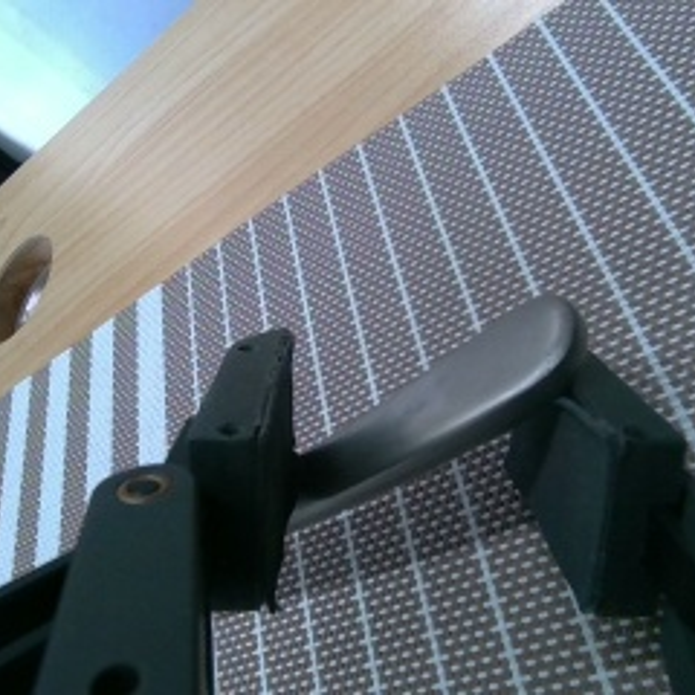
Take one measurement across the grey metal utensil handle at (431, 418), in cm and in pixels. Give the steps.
True span ≈ 1.2 cm
Endpoints: (409, 385), (455, 452)
Span in pixels = √((455 − 409)² + (452 − 385)²) = 81 px
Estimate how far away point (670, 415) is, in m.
0.100
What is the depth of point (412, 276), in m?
0.140
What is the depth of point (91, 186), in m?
0.252
